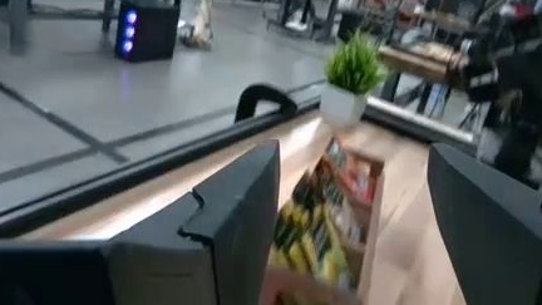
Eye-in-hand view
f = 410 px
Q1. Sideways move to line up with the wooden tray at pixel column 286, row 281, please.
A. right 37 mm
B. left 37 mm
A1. B

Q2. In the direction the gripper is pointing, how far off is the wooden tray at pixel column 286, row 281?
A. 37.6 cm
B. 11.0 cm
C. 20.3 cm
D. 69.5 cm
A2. B

